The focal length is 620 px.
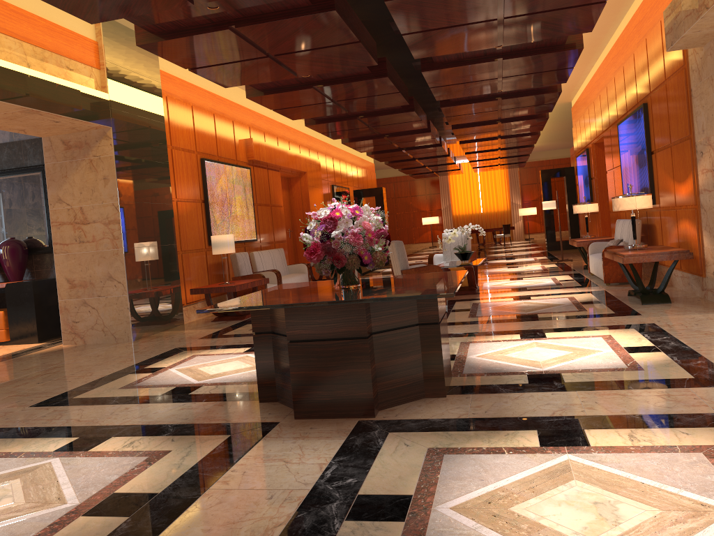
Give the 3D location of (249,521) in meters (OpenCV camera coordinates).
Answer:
(-0.44, 1.14, 2.52)

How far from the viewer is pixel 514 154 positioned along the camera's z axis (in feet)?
69.8

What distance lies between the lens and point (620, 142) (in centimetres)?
1062

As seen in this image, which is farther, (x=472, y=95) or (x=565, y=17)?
(x=472, y=95)

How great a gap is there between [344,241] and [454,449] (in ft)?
5.29

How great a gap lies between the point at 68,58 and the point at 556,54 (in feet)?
20.4

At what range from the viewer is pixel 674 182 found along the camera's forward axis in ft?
25.5

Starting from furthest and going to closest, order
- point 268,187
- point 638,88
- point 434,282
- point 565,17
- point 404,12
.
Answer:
point 268,187 → point 638,88 → point 565,17 → point 404,12 → point 434,282

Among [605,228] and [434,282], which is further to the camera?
[605,228]

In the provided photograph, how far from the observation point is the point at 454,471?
2841 millimetres

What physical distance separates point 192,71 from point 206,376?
4010mm

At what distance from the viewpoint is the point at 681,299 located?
23.9ft

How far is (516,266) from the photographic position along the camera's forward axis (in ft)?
47.0

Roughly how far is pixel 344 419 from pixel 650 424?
5.61 feet

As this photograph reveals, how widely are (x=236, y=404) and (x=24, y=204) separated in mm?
6737

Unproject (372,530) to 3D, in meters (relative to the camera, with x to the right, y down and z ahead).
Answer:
(0.06, 1.09, 2.35)

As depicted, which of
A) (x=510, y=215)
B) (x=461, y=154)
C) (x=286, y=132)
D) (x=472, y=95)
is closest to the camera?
(x=472, y=95)

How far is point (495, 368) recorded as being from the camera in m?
4.74

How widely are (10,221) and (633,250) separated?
350 inches

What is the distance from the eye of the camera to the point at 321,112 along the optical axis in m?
10.8

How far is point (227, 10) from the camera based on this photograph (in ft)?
19.5

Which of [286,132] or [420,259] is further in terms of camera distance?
[420,259]

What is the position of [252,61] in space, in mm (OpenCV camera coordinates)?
(-1252, -2177, 7418)
